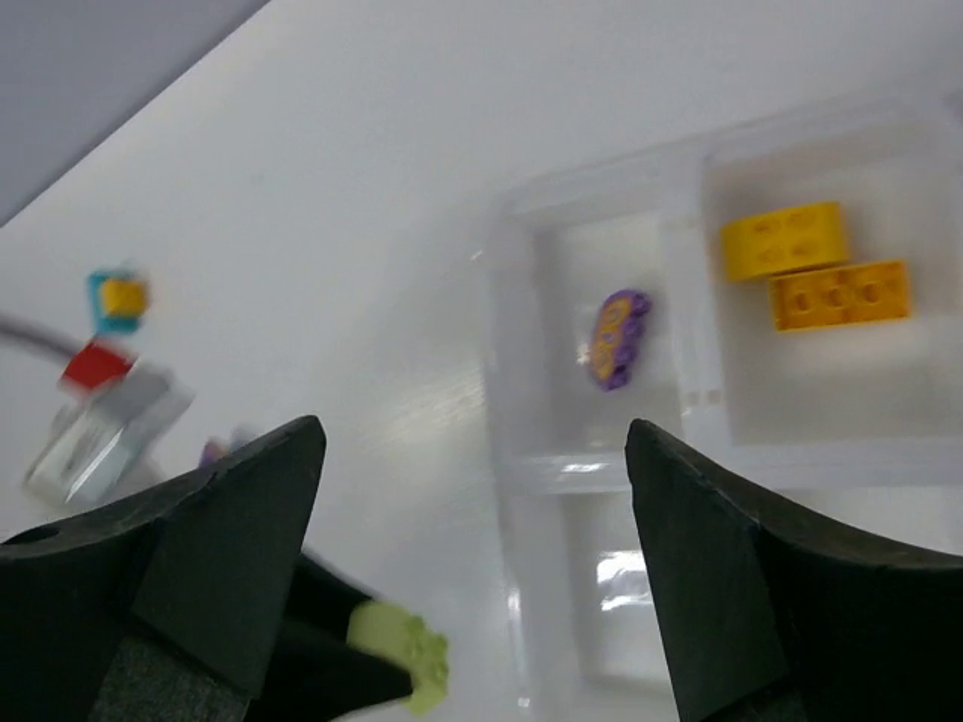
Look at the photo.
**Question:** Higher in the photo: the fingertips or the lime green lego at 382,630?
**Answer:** The fingertips are higher in the photo.

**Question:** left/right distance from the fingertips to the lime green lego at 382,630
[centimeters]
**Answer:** It comes to 4.5 cm to the left.

